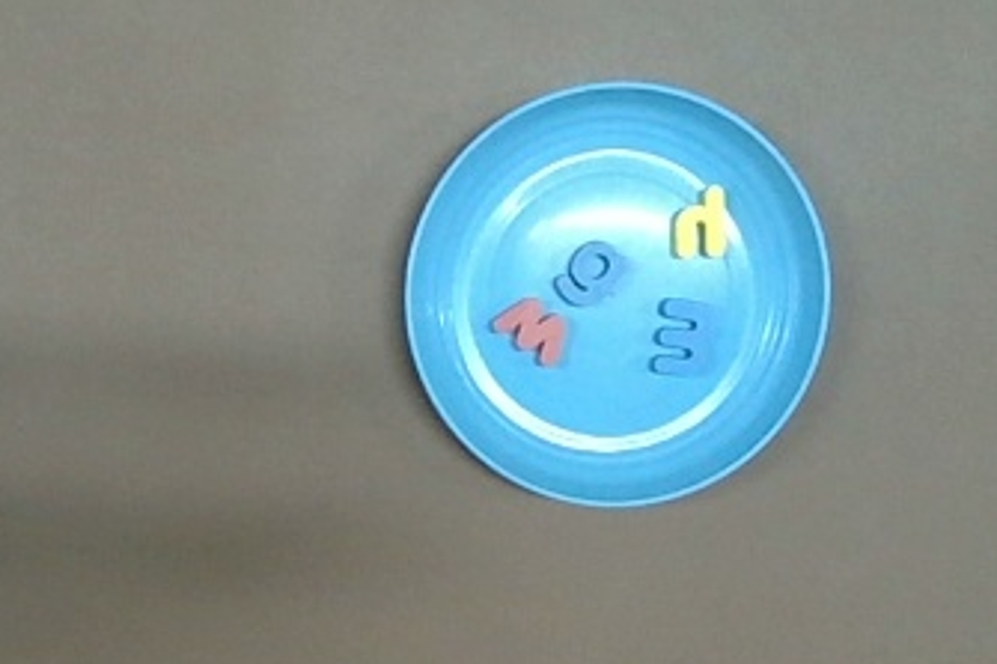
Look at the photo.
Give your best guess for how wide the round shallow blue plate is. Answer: 19.7 cm
